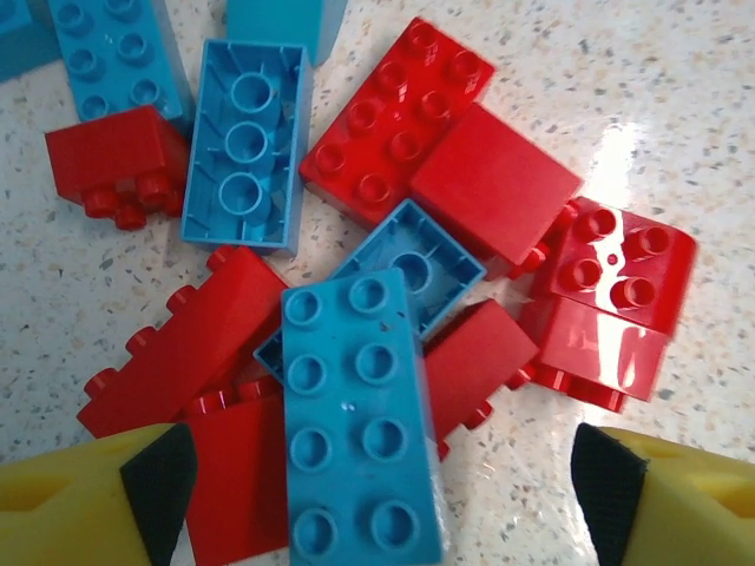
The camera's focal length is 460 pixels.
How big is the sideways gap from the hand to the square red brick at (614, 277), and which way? My estimate is 6.7 cm to the right.
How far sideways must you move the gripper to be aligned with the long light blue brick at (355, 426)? For the long light blue brick at (355, 426): 0.6 cm to the left.
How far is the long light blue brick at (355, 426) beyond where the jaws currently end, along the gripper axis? Looks like 0.7 cm.
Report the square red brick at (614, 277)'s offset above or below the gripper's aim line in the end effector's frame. Go 1.3 cm up.
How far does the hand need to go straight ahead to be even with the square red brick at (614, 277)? That'd be 5.4 cm.
